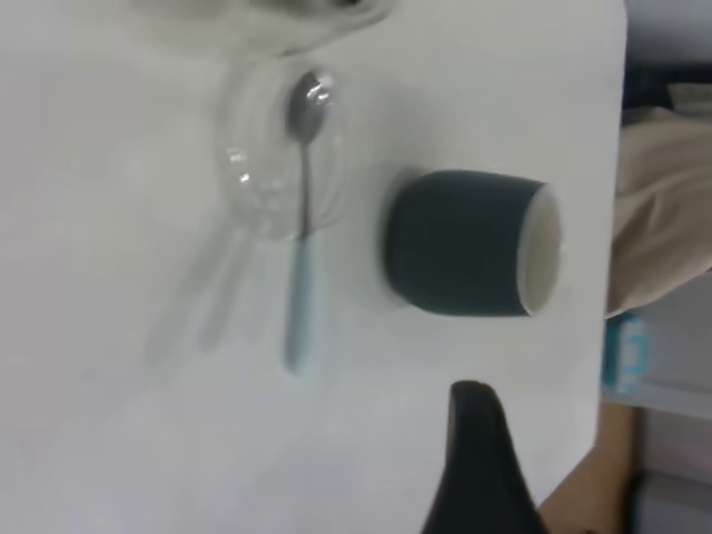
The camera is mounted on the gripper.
Between the point at (221, 118) and the spoon seen at (302, 278), the distance is 0.10 m.
Between the point at (19, 243) and the point at (111, 56), the distance is 0.07 m.
Between the point at (388, 335) and the point at (358, 265), the distance is 0.06 m.
Between the point at (312, 485) and the point at (121, 115), the distance is 0.23 m.
